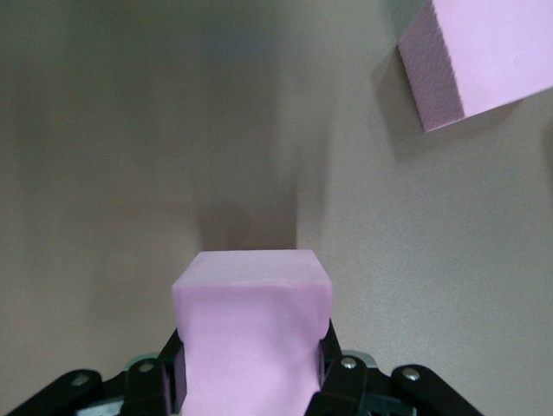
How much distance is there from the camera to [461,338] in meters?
0.224

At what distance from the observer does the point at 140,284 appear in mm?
247

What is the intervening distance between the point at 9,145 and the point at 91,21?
0.110 metres

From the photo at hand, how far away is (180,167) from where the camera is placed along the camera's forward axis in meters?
0.235

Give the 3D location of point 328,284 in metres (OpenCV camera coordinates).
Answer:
(0.019, 0.029, 0.126)

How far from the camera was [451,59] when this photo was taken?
0.154 meters

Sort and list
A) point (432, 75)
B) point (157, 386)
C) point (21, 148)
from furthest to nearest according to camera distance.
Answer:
1. point (21, 148)
2. point (432, 75)
3. point (157, 386)

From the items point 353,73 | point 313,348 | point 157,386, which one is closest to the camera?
point 157,386

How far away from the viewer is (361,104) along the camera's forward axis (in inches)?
8.58

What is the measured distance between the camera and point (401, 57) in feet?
0.694

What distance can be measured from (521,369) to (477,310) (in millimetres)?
50

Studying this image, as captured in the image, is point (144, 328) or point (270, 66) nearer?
point (270, 66)

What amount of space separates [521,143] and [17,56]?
0.349m

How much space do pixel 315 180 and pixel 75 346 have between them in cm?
22.4

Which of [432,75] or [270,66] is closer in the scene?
[432,75]

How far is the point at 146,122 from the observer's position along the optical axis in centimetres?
23.4

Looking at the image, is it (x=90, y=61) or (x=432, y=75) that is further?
(x=90, y=61)

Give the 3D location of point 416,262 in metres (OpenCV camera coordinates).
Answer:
(0.094, 0.037, 0.223)

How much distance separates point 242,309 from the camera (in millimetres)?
124

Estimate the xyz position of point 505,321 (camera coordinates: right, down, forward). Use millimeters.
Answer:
(153, 76, 220)

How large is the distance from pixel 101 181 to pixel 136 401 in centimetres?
19.1

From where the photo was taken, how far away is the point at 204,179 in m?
0.233

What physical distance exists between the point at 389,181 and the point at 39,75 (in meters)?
0.257
